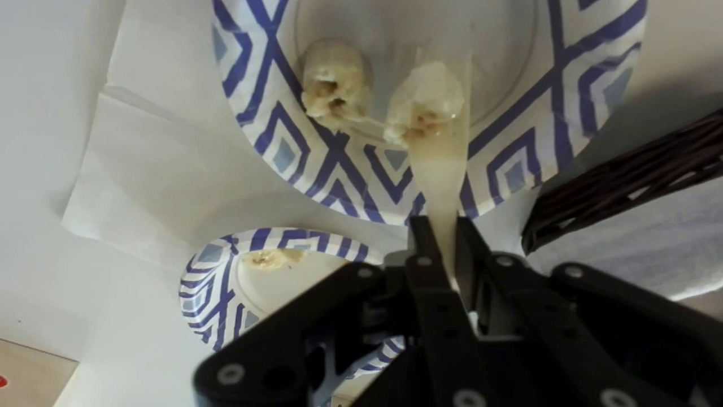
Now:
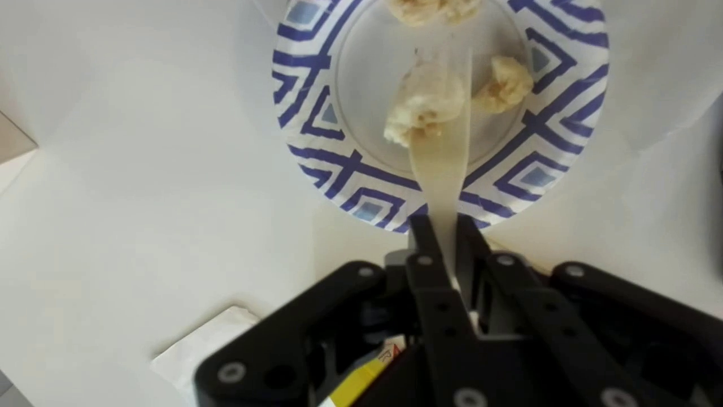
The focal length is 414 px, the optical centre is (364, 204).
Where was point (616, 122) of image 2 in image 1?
hidden
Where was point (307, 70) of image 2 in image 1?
[217, 315]
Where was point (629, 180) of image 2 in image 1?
hidden
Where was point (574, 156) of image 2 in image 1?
hidden
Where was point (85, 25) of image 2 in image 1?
[67, 303]
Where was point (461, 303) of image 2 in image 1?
on the gripper
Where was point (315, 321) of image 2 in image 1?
on the gripper
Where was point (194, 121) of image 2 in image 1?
[167, 329]
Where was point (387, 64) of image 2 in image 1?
[274, 277]
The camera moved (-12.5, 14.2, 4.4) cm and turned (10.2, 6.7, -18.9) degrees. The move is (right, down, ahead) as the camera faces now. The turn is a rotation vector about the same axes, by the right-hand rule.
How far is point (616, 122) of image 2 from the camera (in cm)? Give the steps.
Match in image 1: hidden, so can't triangulate
Depth by eye ≈ 21.4 cm
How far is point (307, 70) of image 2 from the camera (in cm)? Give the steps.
Match in image 1: (217, 315)
Lens distortion: small
Without the rotation = (217, 315) rotated by (-10.2, -6.7, 18.9) degrees = (105, 336)
Disparity in y = 336 − 70 = 266 px
Pixels from centre = 336 − 204 = 132 px
Depth = (focal length × move down − pixels from centre × move ahead) ÷ disparity = (414 × 14.2 − 132 × 4.4) ÷ 266 = (5878.8 − 580.8) ÷ 266 = 5298 ÷ 266 = 19.9 cm
